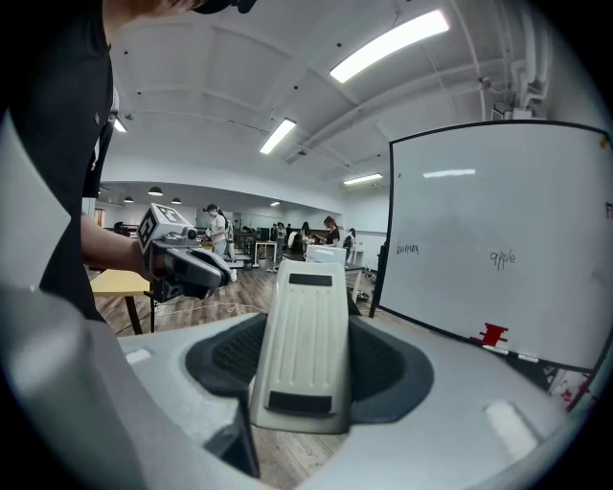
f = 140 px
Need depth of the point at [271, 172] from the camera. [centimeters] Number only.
421.3
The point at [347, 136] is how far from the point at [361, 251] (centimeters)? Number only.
417.4
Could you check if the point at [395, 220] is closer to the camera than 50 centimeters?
no
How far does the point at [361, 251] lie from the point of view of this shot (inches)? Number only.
224.1
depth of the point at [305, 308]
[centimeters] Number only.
8.8
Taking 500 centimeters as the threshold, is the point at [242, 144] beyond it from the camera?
no
